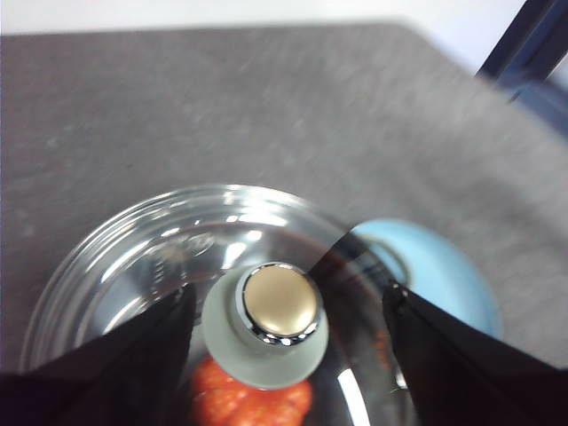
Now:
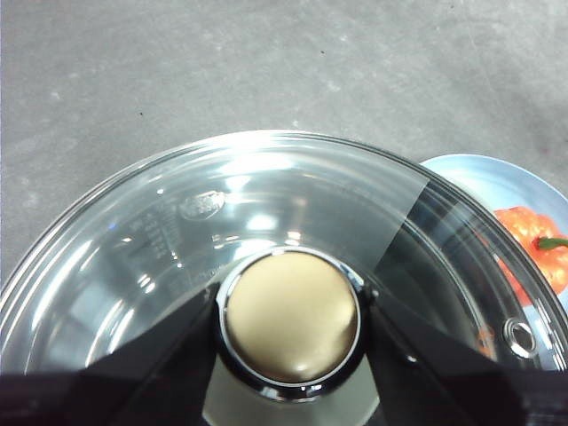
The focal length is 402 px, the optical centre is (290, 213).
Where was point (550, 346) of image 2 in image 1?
hidden
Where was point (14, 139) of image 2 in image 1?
[12, 177]
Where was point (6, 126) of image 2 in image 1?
[5, 165]
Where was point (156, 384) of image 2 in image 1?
on the gripper
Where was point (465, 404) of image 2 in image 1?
on the gripper
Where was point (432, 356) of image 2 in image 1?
on the gripper
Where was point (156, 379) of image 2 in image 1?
on the gripper
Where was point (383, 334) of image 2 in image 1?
on the gripper
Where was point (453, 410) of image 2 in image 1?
on the gripper
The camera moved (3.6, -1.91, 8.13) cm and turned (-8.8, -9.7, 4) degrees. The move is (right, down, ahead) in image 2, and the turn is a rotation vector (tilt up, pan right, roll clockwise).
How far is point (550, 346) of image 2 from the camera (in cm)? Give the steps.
Same point in image 1: hidden, so can't triangulate
Depth by eye ≈ 16.9 cm
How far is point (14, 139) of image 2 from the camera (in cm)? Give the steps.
Same point in image 1: (12, 177)
Lens distortion: small
Without the rotation = (12, 177) rotated by (8.8, 9.7, -4) degrees = (95, 136)
Disparity in x = 95 - 14 = 81 px
Pixels from centre = 95 - 290 = -195 px
Depth = (focal length · move right - pixels from centre · move ahead) / disparity = (402 · 3.6 - (-195) · 8.13) / 81 = (1447.2 - (-1585.35)) / 81 = 3032.55 / 81 = 37.4 cm
